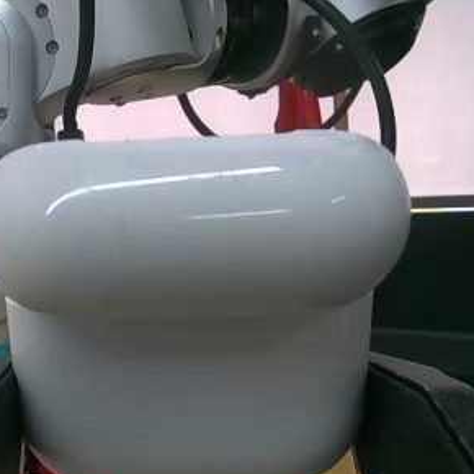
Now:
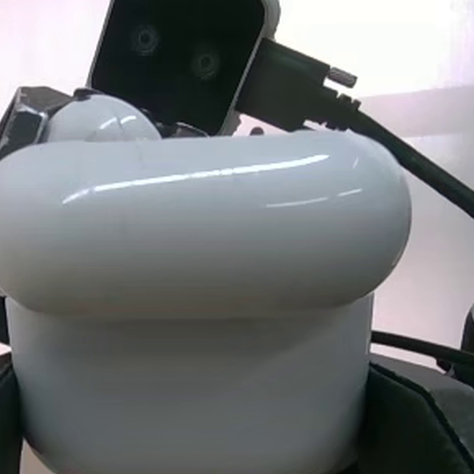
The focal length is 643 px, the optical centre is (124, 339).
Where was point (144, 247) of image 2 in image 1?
moved
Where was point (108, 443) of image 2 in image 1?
moved
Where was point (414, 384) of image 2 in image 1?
on the gripper
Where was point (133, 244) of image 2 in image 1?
moved
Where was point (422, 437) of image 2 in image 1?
on the gripper
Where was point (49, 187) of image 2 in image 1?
moved
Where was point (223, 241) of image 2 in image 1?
moved
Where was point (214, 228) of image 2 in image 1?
moved
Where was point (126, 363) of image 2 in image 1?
moved
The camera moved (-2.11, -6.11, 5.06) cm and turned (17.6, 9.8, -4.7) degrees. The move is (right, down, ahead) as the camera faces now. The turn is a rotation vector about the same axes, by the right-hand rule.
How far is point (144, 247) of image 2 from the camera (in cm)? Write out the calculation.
In image 1: it moved, so can't triangulate
Depth ≈ 7.4 cm
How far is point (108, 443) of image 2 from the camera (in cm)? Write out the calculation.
In image 1: it moved, so can't triangulate
Depth ≈ 9.0 cm
